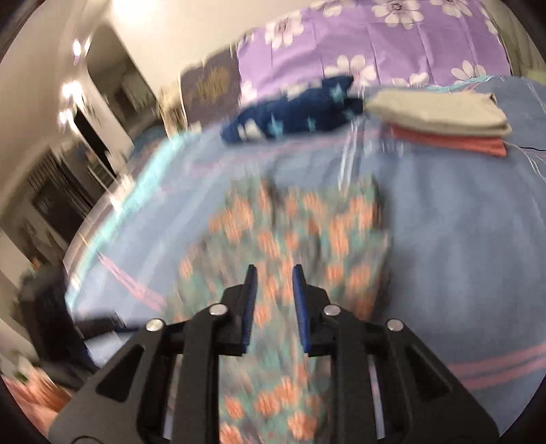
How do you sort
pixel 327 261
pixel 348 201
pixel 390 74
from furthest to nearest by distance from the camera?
pixel 390 74 → pixel 348 201 → pixel 327 261

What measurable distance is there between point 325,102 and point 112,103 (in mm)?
4157

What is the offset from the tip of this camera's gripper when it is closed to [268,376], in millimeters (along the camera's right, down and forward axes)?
(-6, 93, 4)

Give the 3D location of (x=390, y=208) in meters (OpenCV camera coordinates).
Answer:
(0.121, -0.009, 0.194)

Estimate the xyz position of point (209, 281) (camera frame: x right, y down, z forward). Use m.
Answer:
(-0.071, 0.072, 0.218)

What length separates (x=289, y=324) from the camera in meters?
0.162

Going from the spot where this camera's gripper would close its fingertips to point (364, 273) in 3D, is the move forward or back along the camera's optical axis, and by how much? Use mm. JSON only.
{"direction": "forward", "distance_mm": 25}

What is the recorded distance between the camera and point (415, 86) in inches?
21.55

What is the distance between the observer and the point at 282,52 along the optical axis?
31.30 inches

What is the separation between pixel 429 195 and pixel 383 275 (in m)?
0.104

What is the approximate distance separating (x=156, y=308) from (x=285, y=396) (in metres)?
0.211

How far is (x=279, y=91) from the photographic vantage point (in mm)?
876

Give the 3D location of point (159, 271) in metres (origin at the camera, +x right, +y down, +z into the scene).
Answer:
(-0.184, 0.087, 0.295)

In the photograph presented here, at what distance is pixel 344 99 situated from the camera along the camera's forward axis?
389mm

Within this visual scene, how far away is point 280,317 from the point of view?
17.1cm

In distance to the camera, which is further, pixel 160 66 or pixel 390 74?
pixel 160 66

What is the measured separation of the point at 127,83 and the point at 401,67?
14.044ft

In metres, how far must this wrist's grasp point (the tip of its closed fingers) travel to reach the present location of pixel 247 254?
0.106

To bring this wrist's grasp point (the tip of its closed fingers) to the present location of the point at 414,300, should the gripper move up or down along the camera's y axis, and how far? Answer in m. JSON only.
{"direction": "down", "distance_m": 0.028}

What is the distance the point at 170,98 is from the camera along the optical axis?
1.192m

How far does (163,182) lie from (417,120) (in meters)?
0.782

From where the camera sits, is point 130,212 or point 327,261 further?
point 130,212

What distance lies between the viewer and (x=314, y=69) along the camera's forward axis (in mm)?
762

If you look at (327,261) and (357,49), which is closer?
(327,261)

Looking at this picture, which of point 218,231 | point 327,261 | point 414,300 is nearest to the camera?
point 414,300

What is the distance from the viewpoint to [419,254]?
14.8 cm

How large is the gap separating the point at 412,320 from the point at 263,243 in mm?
169
